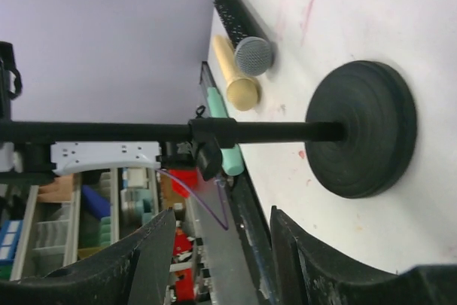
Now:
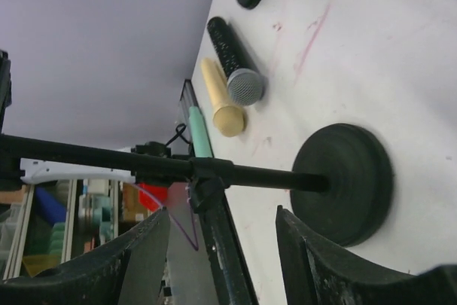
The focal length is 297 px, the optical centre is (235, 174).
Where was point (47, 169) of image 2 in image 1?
[77, 161]
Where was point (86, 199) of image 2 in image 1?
[127, 193]
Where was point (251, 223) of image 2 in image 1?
[274, 196]
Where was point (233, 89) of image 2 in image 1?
[241, 60]
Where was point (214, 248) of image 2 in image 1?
[242, 225]
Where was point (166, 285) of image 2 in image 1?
[205, 267]
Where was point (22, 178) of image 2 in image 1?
[54, 171]
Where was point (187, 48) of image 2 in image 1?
[199, 29]
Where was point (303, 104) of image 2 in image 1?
[312, 63]
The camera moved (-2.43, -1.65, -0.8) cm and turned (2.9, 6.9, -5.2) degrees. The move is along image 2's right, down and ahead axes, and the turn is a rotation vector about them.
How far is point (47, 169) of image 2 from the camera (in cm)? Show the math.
Match in image 1: (77, 161)
Lens distortion: small
Corrected for the turn = (77, 161) rotated by (-2.9, -6.9, 5.2) degrees = (30, 159)
Parallax in x = 30 - 47 = -17 px
Pixels from centre = 30 - 235 = -205 px
Depth = (focal length × move right - pixels from centre × move ahead) / parallax = (297 × (-2.43) - (-205) × (-0.8)) / (-17) = (-721.71 - 164) / (-17) = -885.71 / (-17) = 52.1 cm
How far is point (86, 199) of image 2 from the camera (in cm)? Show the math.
Match in image 1: (127, 193)
Lens distortion: small
Corrected for the turn = (127, 193) rotated by (-2.9, -6.9, 5.2) degrees = (82, 197)
Parallax in x = 82 - 86 = -4 px, too small to triangulate
Estimated depth ≈ 247.8 cm
